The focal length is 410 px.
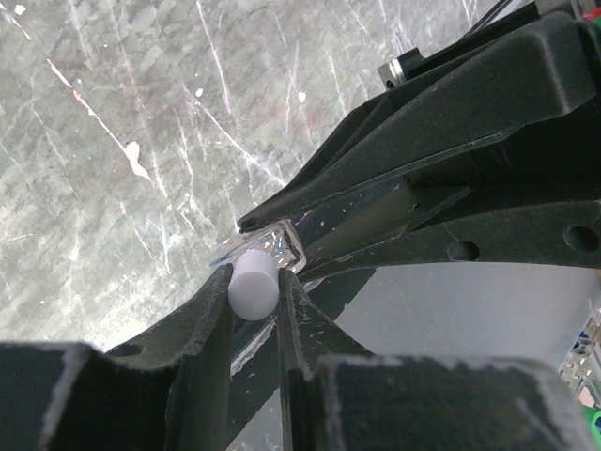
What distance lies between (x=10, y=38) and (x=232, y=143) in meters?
0.184

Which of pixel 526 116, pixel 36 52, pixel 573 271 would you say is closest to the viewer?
pixel 526 116

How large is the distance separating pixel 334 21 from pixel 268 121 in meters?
0.139

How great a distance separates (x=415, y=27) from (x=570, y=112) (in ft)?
1.487

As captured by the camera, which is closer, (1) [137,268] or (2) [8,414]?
(2) [8,414]

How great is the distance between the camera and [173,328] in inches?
3.39

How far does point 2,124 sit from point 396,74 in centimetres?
28.0

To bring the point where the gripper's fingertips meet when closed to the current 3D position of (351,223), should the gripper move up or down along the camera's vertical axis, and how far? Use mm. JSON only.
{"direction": "up", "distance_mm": 19}

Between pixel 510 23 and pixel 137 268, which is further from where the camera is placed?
pixel 137 268

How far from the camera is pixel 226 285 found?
120 mm

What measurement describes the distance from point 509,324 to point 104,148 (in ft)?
1.859

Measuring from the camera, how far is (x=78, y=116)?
0.305m

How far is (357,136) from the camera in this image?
0.548 feet

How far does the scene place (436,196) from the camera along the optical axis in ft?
0.455

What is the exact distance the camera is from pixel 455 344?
53.1 centimetres

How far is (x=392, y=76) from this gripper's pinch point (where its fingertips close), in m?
0.098

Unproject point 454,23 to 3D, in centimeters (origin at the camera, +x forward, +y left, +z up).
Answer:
(52.3, -19.3, 25.5)

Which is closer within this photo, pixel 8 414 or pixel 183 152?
pixel 8 414

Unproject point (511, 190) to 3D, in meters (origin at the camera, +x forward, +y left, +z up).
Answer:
(0.121, -0.061, 0.010)

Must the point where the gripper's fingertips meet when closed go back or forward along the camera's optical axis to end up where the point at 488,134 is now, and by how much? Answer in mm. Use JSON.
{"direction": "back", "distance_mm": 39}

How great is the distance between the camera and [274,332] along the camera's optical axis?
39.1cm

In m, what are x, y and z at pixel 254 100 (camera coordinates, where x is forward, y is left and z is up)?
(0.382, 0.045, 0.119)

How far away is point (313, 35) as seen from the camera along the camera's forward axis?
41.5 centimetres

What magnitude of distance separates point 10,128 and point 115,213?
0.095 metres

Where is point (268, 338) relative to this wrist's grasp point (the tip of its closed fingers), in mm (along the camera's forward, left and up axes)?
(240, 16, -90)

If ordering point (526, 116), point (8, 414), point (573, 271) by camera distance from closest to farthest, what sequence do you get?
point (8, 414) < point (526, 116) < point (573, 271)

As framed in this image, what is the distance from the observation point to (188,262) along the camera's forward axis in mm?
353
